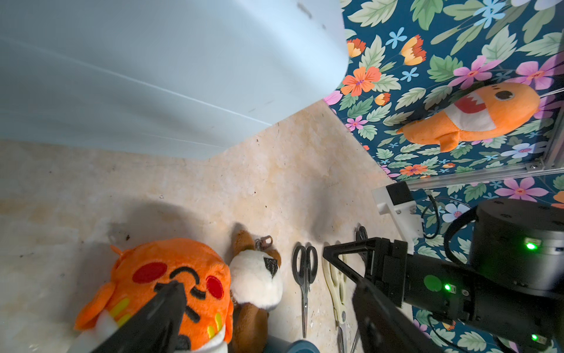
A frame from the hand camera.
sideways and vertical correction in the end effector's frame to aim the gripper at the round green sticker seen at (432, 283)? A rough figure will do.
15cm to the right and 8cm down
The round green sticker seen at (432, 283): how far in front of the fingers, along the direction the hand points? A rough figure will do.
6cm
